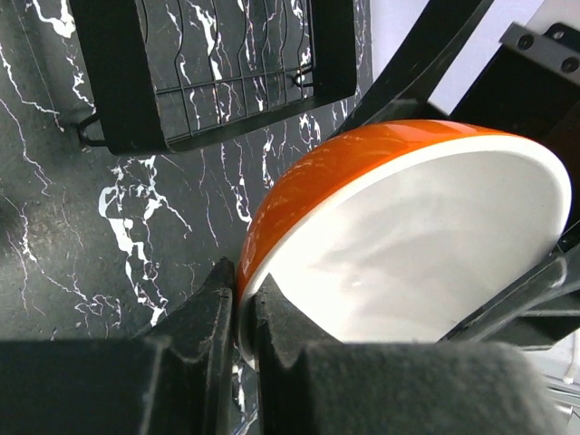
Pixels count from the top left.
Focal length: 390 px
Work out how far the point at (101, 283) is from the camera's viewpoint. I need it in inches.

9.9

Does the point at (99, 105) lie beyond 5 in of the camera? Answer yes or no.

yes

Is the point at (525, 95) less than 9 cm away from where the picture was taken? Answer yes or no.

no

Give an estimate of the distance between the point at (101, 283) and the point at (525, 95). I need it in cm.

25.8

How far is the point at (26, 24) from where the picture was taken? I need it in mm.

197

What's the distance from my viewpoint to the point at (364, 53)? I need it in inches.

24.6

